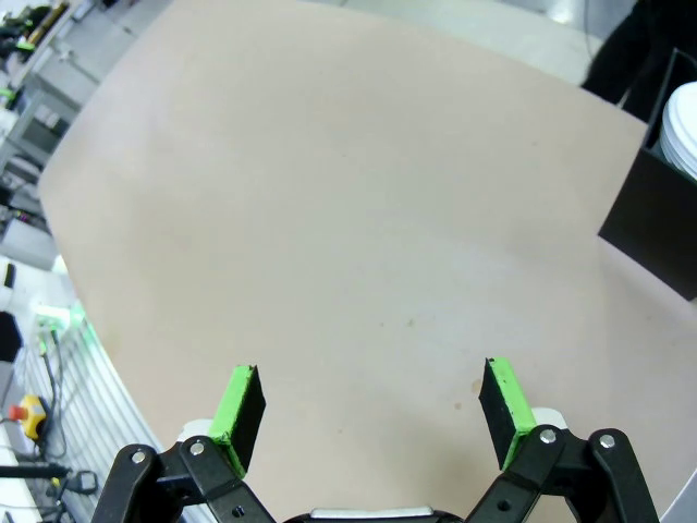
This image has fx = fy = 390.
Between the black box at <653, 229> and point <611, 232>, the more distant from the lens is point <611, 232>.
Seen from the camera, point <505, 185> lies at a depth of 346 mm.
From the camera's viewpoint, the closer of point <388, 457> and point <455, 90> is point <388, 457>.
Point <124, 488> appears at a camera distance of 74 mm.
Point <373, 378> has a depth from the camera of 342 mm.
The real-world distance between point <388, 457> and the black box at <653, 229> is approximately 284 mm.
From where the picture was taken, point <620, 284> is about 285 mm away.
